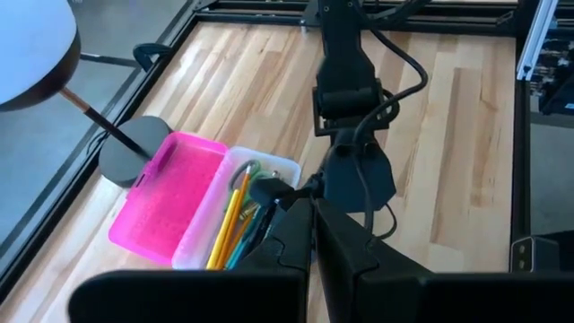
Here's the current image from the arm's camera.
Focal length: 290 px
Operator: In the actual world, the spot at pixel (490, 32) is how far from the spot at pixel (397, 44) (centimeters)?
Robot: around 17.1 cm
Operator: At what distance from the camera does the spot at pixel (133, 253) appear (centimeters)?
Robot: around 48.5 cm
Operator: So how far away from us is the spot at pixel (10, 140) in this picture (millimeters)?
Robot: around 2156 mm
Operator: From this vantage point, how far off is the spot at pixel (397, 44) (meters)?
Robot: around 0.603 m
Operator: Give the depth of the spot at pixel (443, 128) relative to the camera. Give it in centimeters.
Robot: around 48.4 cm
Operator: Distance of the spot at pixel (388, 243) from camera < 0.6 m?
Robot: yes
